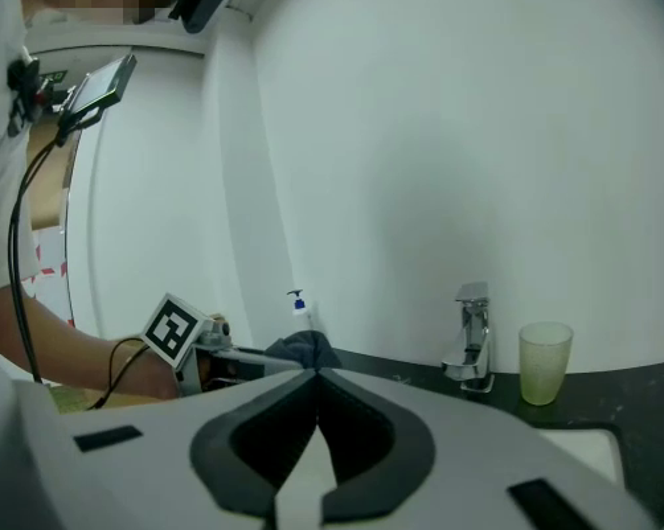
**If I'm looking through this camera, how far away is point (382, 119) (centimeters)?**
around 39.2 cm

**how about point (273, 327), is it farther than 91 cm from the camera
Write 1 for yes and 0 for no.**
0

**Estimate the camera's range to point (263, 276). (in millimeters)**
around 624 mm

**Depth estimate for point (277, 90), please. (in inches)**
around 25.0 in

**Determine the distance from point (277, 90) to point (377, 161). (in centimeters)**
around 60.2 cm

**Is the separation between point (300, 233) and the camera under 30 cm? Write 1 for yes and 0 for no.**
0

